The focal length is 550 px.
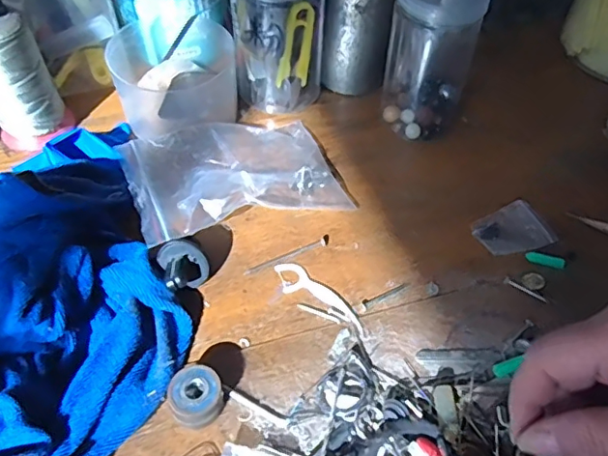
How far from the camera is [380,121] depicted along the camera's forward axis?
47.0 centimetres

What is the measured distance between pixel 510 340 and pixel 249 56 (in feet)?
0.94

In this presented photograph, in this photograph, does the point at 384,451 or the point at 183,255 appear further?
the point at 183,255

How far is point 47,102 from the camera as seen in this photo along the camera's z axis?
424mm

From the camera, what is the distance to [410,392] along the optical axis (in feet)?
1.05

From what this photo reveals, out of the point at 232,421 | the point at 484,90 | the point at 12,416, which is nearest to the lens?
the point at 12,416

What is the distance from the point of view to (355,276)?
37.6 centimetres

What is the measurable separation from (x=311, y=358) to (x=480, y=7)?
27.1cm

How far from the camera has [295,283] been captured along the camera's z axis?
0.37 m

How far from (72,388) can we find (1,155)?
23.5 centimetres

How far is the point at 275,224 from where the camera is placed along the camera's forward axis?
402 millimetres

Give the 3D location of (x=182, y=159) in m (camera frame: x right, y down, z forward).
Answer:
(-0.092, -0.052, 0.416)

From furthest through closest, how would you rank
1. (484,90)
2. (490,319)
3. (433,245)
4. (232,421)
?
(484,90)
(433,245)
(490,319)
(232,421)

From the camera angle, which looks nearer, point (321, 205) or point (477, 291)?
point (477, 291)

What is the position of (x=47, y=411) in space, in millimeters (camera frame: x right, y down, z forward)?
(-132, 94, 285)

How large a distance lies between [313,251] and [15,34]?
25.2cm

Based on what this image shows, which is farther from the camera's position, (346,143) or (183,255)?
(346,143)

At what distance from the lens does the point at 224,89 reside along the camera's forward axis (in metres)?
0.45

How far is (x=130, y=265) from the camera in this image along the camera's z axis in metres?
0.34

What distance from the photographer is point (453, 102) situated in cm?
45.1

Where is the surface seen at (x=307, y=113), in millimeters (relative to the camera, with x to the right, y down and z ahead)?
(3, -100, 476)

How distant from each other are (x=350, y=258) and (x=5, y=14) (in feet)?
0.94

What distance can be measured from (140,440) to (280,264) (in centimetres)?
13.9
